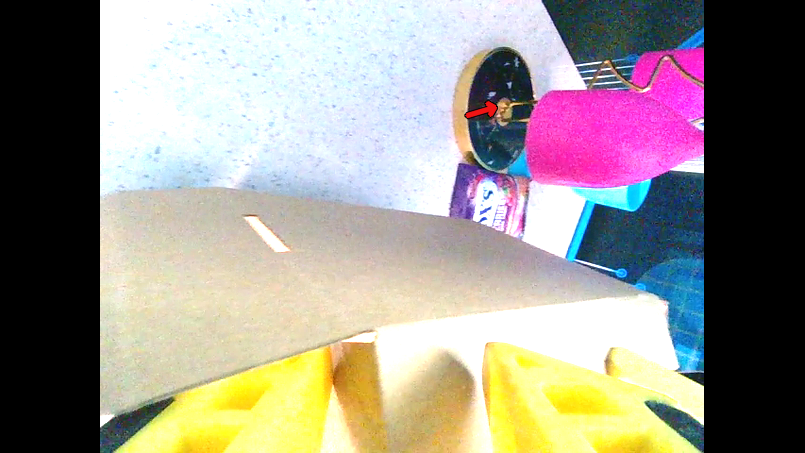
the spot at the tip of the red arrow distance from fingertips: 43.0cm
